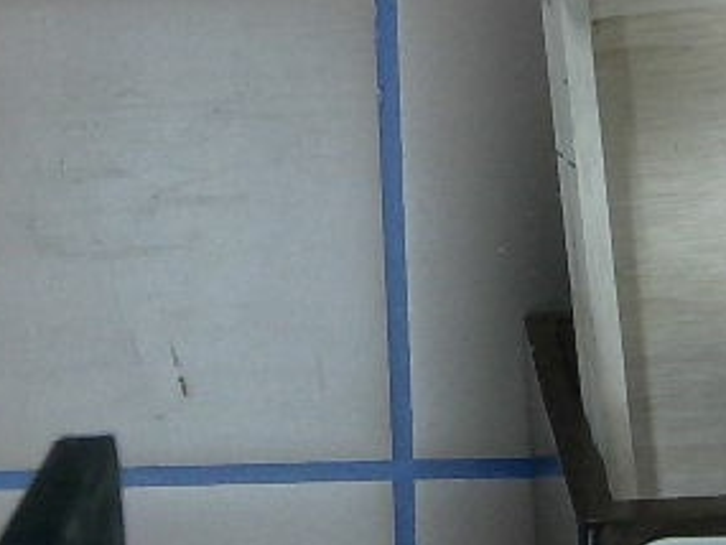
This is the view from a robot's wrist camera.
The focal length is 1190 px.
Prompt: I'd like the distance from the camera to the point at [513, 225].
Response: It's roughly 53 cm from the lens.

Prompt: I'd like the distance from the camera to the point at [454, 505].
Response: It's roughly 57 cm from the lens.

Prompt: I'd like the distance from the camera to the point at [284, 296].
Response: It's roughly 55 cm from the lens.

Prompt: I'd like the distance from the camera to the point at [118, 36].
Response: It's roughly 52 cm from the lens.

Prompt: I'd like the distance from the camera to the point at [467, 523].
Response: It's roughly 57 cm from the lens.

Prompt: I'd like the distance from the camera to the point at [643, 309].
Response: It's roughly 41 cm from the lens.

Prompt: How far does the camera sit from the point at [391, 133]?
Response: Depth: 53 cm.

Prompt: Report the point-to-point distance between the point at [118, 36] and the point at [513, 225].
Response: About 19 cm.

